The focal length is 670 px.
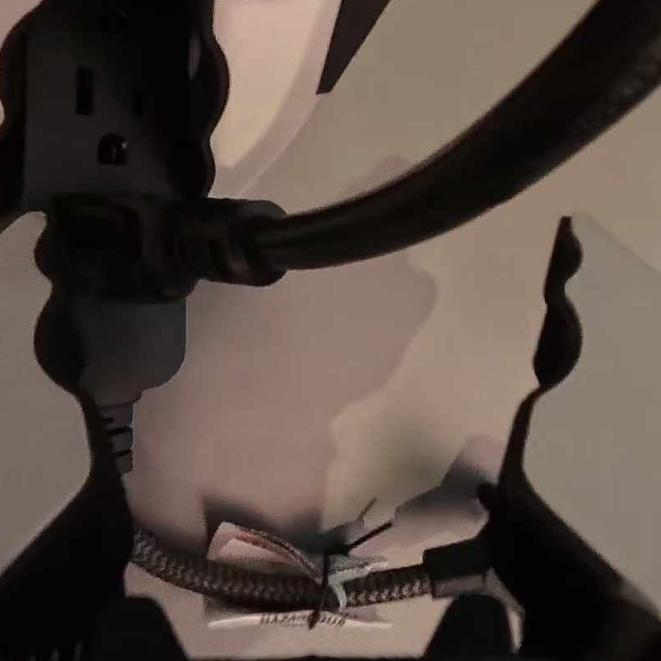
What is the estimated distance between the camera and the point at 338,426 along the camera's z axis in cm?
21.4

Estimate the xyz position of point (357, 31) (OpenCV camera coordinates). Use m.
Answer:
(0.005, -0.063, 0.131)

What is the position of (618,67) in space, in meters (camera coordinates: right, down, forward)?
(0.023, -0.021, 0.051)

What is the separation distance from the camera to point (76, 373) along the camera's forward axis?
0.11m

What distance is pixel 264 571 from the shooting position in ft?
0.66

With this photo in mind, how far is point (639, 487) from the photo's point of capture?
7.6 centimetres

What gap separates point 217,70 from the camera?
5.06 inches

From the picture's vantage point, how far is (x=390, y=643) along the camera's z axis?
236 millimetres

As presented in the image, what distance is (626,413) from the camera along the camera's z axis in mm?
84

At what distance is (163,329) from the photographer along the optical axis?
6.29 inches

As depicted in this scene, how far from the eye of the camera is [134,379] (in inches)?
6.23
